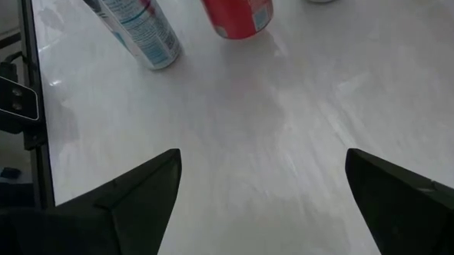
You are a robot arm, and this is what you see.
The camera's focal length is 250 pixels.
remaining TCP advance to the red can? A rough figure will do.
14 centimeters from the fingertips.
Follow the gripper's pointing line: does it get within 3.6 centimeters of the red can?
no
